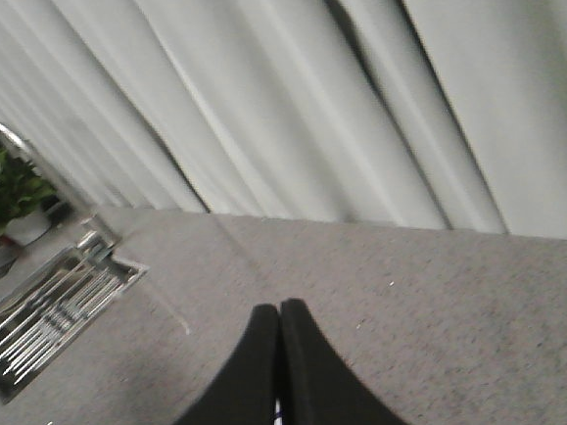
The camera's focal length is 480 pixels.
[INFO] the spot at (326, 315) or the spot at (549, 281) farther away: spot at (326, 315)
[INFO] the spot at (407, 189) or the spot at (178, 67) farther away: spot at (178, 67)
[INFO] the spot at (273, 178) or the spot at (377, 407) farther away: spot at (273, 178)
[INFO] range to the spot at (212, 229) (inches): 38.6
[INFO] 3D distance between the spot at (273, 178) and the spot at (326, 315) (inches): 11.1
